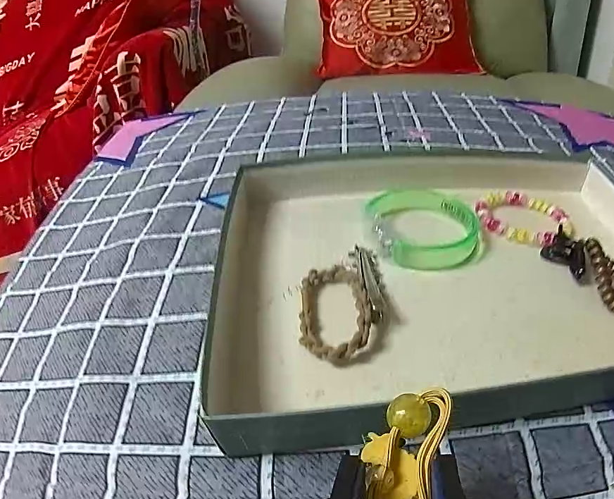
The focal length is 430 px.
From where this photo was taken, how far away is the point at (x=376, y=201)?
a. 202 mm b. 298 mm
b
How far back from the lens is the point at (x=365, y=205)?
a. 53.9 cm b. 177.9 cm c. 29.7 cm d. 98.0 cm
c
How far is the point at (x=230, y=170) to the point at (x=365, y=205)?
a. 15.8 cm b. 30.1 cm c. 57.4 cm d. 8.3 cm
a
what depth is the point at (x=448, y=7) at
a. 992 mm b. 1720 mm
a
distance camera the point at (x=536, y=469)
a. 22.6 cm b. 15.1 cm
b
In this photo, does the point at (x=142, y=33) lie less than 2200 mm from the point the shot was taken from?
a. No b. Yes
b
